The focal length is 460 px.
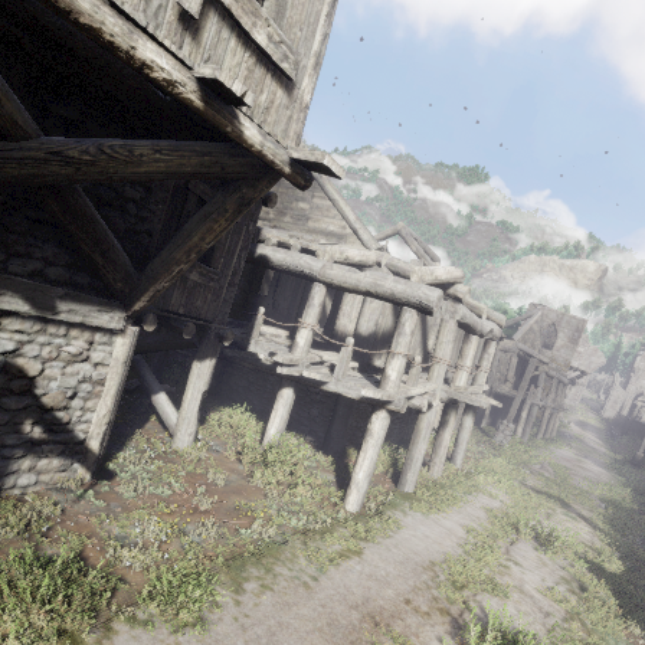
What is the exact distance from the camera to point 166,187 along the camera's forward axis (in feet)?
23.8

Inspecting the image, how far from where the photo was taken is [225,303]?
9.32 metres

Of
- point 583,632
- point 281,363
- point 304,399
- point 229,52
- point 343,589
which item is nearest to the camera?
point 229,52

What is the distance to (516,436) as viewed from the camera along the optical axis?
26.6m

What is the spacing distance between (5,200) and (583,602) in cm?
1106

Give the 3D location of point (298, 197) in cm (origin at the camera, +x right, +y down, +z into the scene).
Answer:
(-69, -377, 1455)

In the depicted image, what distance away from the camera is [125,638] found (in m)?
4.64

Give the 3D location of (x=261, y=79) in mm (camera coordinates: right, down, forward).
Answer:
(-666, -2688, 5415)

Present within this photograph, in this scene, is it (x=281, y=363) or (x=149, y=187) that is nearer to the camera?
(x=149, y=187)

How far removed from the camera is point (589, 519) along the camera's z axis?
45.5 ft

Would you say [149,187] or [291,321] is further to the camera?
[291,321]

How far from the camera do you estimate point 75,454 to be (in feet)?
23.7

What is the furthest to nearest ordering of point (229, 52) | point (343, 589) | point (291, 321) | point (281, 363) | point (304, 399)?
1. point (291, 321)
2. point (304, 399)
3. point (281, 363)
4. point (343, 589)
5. point (229, 52)

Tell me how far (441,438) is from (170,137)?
1034 cm

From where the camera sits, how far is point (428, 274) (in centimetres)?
969

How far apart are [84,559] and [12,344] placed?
2870 millimetres

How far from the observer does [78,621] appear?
463 centimetres

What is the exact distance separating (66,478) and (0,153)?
4.85 meters

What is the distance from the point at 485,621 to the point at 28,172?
26.7ft

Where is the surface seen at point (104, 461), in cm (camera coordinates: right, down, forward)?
(-386, 250, 825)

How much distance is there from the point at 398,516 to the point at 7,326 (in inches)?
297

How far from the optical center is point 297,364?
10.4 meters

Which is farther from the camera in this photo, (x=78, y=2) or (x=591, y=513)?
(x=591, y=513)
